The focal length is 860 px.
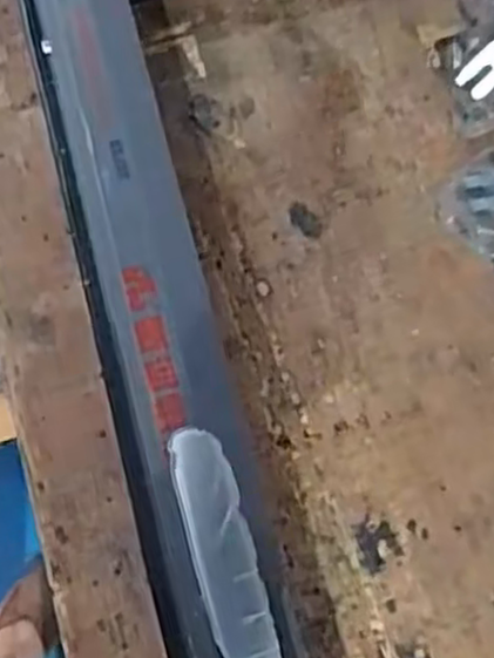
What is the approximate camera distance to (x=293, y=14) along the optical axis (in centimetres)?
57.8

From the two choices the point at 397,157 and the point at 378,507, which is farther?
the point at 397,157

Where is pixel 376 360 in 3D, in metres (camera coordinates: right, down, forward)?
(0.077, 0.019, 0.506)

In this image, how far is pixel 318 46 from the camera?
0.57 m

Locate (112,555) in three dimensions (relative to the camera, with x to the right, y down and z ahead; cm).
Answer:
(-7.5, 12.6, 47.5)

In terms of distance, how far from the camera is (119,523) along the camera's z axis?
0.48 meters

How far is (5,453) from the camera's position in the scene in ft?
3.34

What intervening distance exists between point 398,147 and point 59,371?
253 millimetres

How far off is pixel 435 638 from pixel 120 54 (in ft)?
1.20

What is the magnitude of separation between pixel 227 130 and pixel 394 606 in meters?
0.31

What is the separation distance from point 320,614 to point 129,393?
0.16 m

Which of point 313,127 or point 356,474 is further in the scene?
point 313,127

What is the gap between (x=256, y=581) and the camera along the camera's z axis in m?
0.35

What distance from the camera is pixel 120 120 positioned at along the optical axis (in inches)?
18.72

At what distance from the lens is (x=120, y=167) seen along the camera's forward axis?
0.47 metres

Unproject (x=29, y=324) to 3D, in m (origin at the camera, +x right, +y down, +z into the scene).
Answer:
(-0.131, -0.003, 0.525)

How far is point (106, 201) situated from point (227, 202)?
95mm

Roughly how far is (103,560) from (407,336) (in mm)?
218

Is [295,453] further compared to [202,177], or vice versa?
[202,177]

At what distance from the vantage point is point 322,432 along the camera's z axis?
495 millimetres

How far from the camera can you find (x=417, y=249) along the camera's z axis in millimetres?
527
